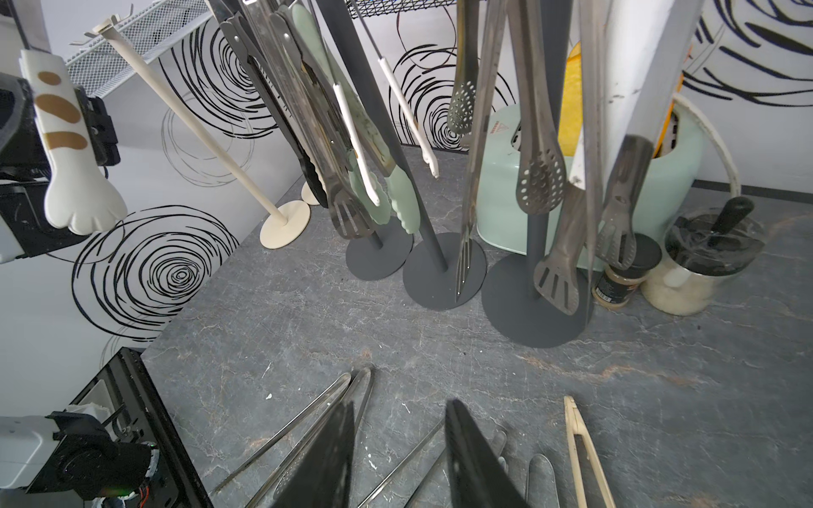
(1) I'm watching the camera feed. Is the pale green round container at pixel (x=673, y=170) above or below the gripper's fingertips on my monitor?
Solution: above
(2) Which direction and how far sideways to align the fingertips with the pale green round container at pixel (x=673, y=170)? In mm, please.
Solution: right 251
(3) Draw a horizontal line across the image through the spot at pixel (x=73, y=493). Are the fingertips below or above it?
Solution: above
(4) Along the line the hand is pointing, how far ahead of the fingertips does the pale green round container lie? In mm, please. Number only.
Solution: 205
